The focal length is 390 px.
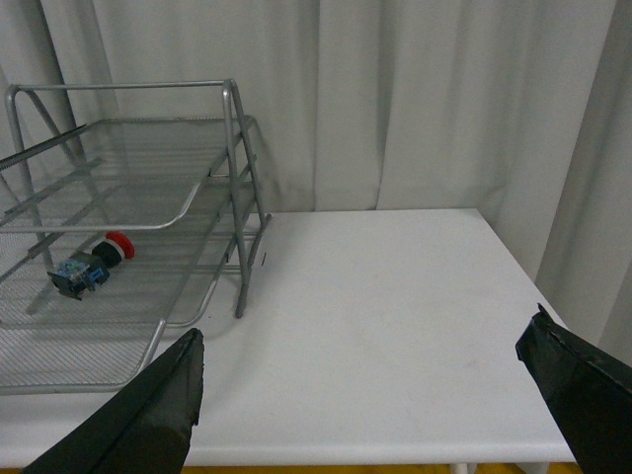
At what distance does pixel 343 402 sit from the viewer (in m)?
0.38

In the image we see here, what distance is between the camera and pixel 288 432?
35.9 centimetres

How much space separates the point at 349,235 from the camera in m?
0.65

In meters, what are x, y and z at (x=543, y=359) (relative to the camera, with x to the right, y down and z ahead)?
(0.054, 0.028, 0.092)

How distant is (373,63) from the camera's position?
591 millimetres

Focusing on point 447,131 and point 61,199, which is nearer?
point 61,199

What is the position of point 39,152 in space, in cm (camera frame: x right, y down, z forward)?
(-34.7, -11.2, 48.8)

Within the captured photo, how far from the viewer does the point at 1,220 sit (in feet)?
1.31

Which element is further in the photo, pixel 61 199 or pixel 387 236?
pixel 387 236

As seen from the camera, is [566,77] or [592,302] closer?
[566,77]

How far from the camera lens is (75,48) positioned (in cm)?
57.2

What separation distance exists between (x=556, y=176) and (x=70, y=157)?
0.73 meters

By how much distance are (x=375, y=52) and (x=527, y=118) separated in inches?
10.60

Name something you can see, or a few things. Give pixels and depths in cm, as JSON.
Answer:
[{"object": "rack", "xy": [129, 148], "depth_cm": 65.7}, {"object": "button", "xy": [91, 264], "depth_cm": 50.3}]

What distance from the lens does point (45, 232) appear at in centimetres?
37.8

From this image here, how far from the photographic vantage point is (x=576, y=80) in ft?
1.81

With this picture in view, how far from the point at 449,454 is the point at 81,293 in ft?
1.53

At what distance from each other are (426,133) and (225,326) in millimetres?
436
